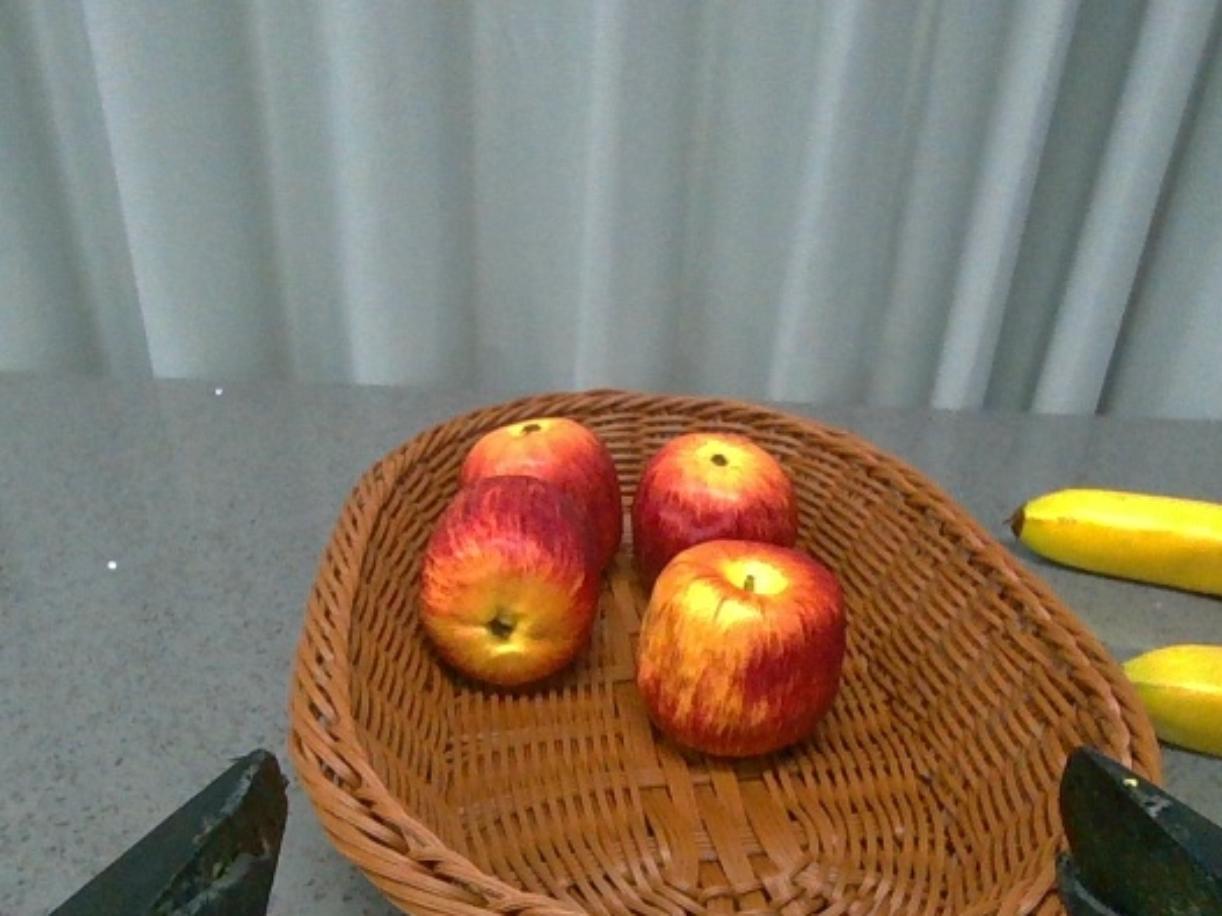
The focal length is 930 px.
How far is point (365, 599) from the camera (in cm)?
30.6
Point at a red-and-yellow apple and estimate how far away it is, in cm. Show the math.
Location: (743, 638)
Edges: (742, 541), (742, 754)
Size in the image = 754 − 541 = 213 px
Physical size ≈ 7.0 cm
Depth = focal length × physical size / size in the image = 930 × 7.0 / 213 = 30.6 cm
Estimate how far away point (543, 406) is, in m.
0.449
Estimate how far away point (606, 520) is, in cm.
38.2
